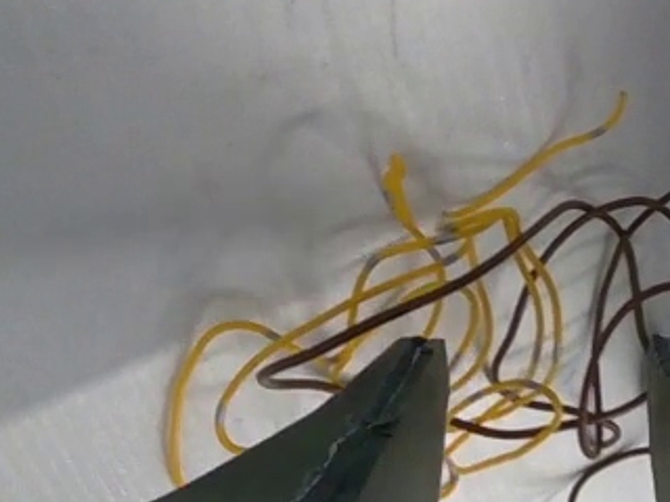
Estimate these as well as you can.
Checking: how far is pixel (380, 325) from my camera right now?
(A) 387 millimeters
(B) 181 millimeters
=> (B)
Which is nearer in depth, pixel (42, 321) or pixel (396, 463)?
(A) pixel (42, 321)
(B) pixel (396, 463)
=> (B)
How far away from the viewer does pixel (480, 149) sit?
(A) 309 millimeters
(B) 174 millimeters
=> (B)
What's the distance to pixel (220, 390) from the camera position?
(A) 582 millimeters
(B) 319 millimeters
(C) 175 millimeters
=> (C)
How far away does pixel (624, 101) sit from the point where this was shot?
(A) 114 millimeters
(B) 71 millimeters
(C) 181 millimeters
(D) 44 millimeters
=> (C)
How far away does pixel (423, 172) sit from the point where this was shot?
(A) 172 millimeters
(B) 89 millimeters
=> (A)
